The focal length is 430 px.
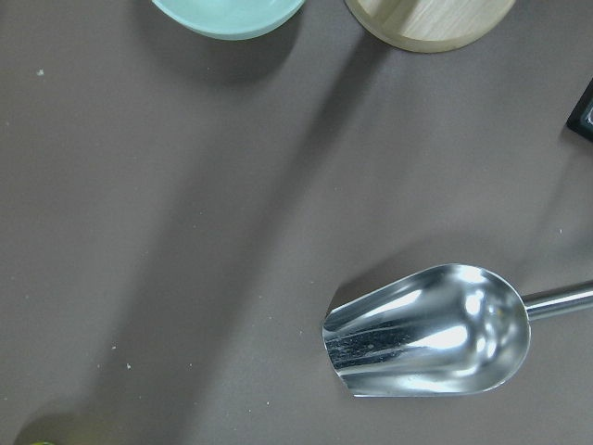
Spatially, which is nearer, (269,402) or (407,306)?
(407,306)

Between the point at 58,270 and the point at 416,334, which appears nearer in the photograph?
the point at 416,334

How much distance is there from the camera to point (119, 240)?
1.142 ft

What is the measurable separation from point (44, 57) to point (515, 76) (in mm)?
377

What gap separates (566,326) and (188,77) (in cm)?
36.6

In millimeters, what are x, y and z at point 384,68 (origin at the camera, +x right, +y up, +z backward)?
(69, 122, -341)

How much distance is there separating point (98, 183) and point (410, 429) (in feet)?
1.065

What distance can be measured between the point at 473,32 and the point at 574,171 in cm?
13.7

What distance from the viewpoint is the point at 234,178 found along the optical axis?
34.5cm

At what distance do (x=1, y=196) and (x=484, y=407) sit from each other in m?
0.430

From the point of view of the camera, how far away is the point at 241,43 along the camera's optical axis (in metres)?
0.341

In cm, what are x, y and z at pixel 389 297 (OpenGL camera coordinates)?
(7.1, -5.8, -32.9)

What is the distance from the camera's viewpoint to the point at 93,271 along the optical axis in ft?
1.145

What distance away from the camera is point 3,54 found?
343 mm

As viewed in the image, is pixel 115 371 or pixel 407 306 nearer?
pixel 407 306

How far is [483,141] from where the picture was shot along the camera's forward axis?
34.3cm

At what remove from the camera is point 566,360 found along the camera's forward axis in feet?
1.142

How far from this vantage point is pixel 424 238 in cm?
34.7

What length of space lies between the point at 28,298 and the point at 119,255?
0.084 metres

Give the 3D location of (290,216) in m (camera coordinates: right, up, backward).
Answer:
(-0.006, 0.004, -0.346)

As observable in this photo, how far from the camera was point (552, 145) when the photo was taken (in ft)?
1.123
